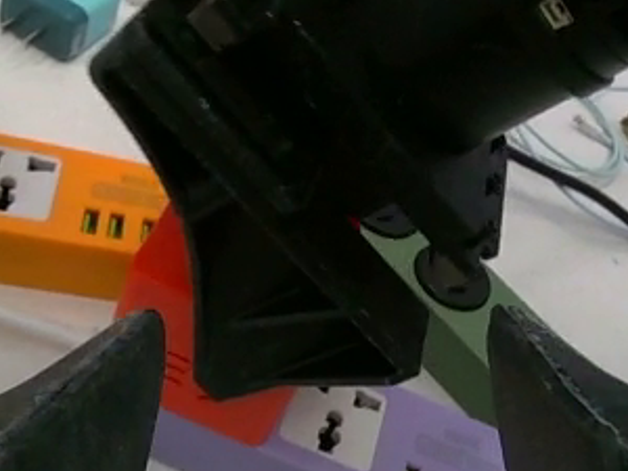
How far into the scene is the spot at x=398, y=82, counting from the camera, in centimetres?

17.4cm

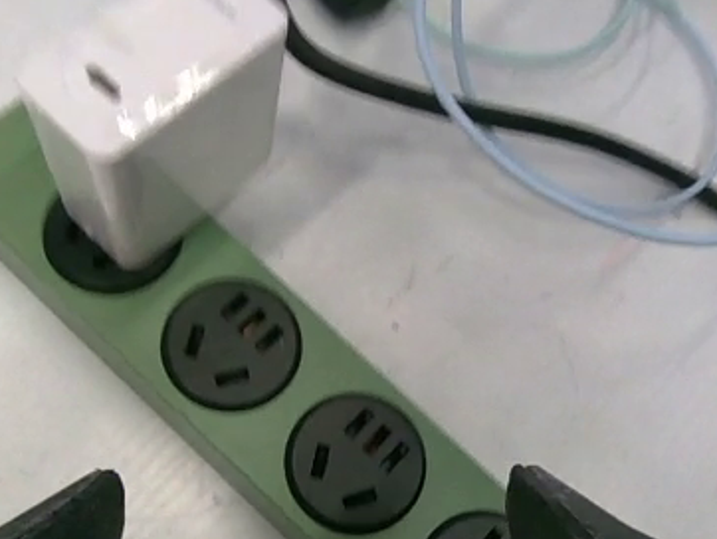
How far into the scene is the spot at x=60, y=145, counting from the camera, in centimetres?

16.2cm

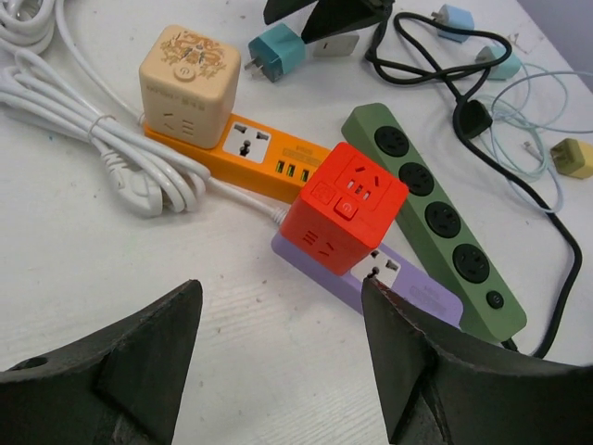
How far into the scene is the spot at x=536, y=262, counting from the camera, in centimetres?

37.5cm

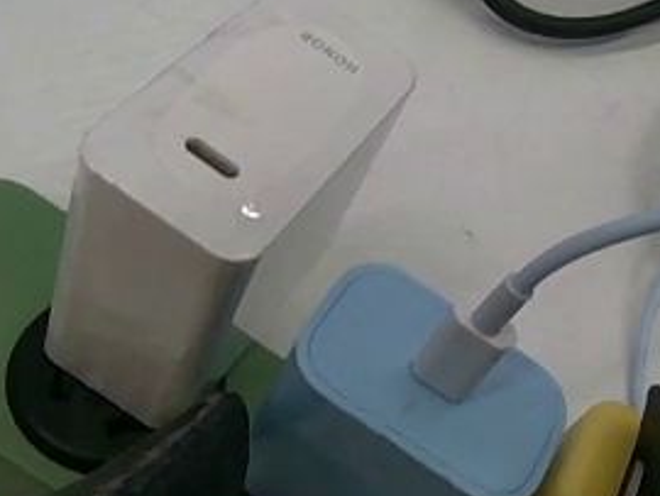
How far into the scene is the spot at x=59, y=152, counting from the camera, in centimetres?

23.3cm

